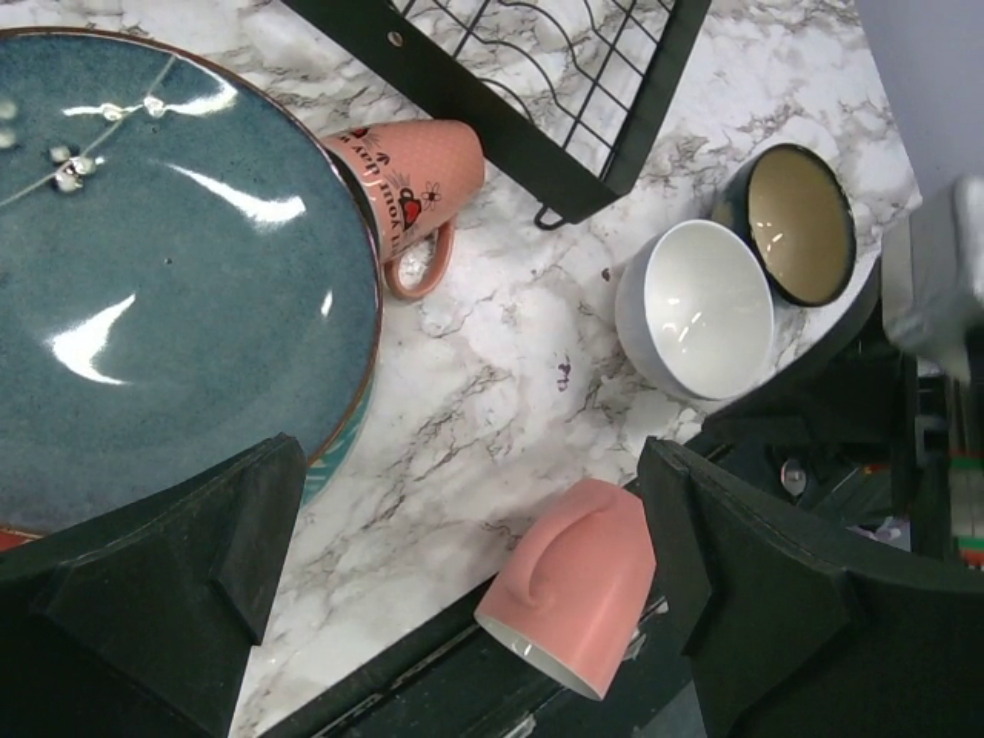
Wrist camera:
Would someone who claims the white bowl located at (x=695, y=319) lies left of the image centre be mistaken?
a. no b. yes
b
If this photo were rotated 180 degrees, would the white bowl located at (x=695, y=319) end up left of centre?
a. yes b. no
a
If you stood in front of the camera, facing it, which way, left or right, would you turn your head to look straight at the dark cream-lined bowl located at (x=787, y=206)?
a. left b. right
a
